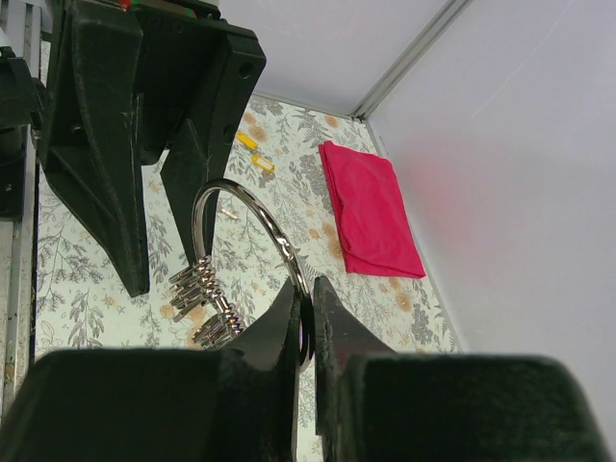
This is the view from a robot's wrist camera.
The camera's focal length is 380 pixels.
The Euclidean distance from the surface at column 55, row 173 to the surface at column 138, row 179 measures 5.5 centimetres.
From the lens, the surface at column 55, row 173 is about 18.7 centimetres away.
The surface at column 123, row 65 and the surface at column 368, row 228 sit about 64.9 centimetres from each other.
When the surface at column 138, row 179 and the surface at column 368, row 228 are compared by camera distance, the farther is the surface at column 368, row 228.
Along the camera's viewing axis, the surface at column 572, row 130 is 63.3 centimetres out.
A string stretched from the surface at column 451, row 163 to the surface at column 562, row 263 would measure 29.9 centimetres.
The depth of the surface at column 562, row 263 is 64.3 centimetres.
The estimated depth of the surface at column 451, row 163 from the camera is 82.0 centimetres.
